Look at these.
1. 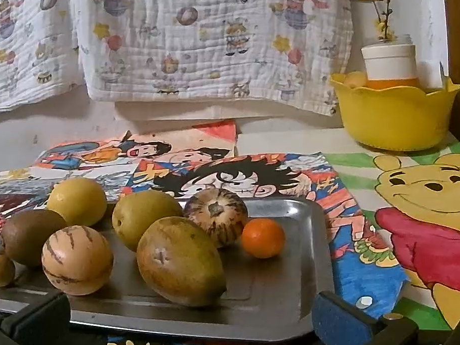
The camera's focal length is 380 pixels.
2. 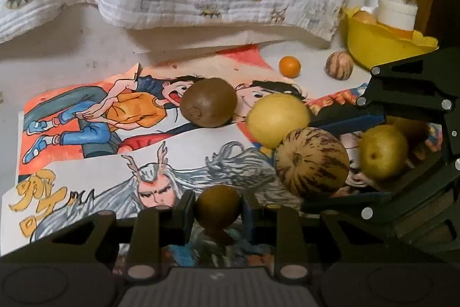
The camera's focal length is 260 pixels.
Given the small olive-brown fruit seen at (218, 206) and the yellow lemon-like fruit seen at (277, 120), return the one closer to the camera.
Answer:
The small olive-brown fruit
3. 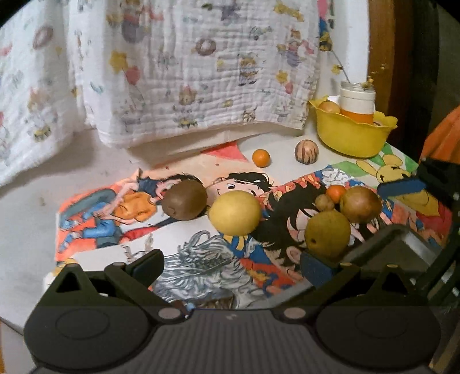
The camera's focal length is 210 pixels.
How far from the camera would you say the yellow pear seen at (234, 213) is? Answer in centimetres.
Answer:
24.1 centimetres
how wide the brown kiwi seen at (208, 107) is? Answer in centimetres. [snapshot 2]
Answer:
6.1 centimetres
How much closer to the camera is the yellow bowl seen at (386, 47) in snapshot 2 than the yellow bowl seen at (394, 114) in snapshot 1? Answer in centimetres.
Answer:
6.1 centimetres
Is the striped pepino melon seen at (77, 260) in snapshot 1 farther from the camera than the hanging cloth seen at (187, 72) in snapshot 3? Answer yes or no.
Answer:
No
